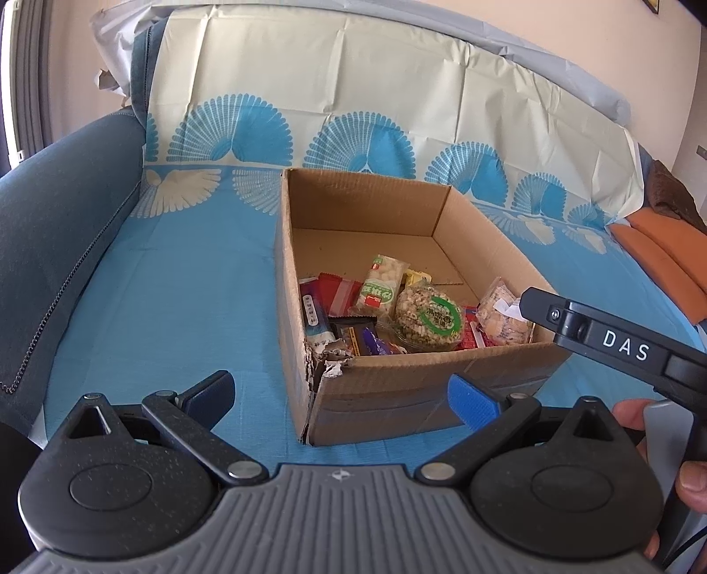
depth reading for the sofa at [177, 283] ... 16.0 inches
viewer distance to the point at [188, 66] ... 20.3 inches
far object the point at [576, 70] vs the point at [317, 363] ... the point at [576, 70]
depth reading for the point at [258, 329] ... 15.0 inches
depth at the point at [501, 43] ... 24.8 inches
depth at the point at [417, 93] ... 26.0 inches
